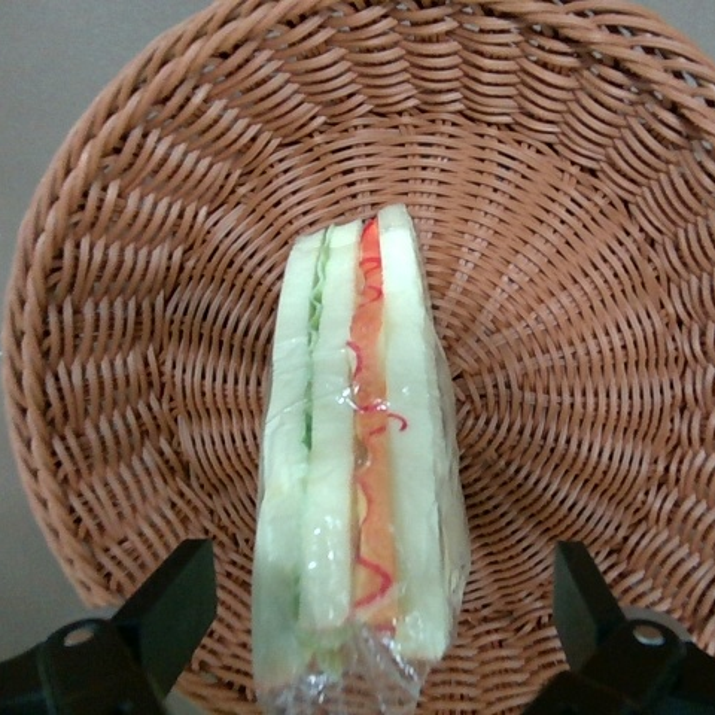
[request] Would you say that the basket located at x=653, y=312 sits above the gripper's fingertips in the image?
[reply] Yes.
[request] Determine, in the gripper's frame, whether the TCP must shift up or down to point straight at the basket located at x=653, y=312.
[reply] Shift up.
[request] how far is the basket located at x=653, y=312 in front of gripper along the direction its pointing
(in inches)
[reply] Approx. 3.1 inches.
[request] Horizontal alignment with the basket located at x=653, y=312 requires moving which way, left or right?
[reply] The basket located at x=653, y=312? right.
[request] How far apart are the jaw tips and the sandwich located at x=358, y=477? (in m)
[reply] About 0.027 metres.
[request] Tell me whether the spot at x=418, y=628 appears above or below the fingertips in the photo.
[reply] The spot at x=418, y=628 appears below the fingertips in the photo.
